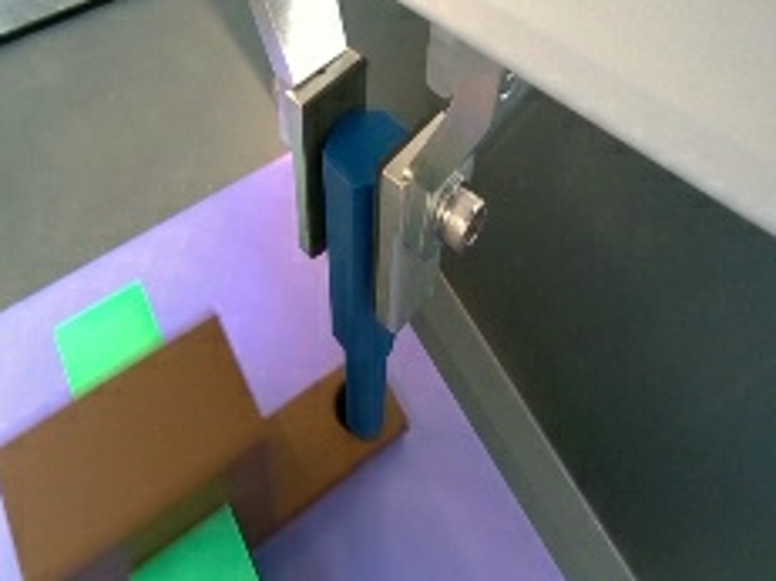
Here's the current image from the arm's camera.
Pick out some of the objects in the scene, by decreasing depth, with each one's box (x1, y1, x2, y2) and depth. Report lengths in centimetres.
1. brown block: [235, 369, 406, 547]; 20.3 cm
2. green block: [54, 282, 165, 396]; 17.0 cm

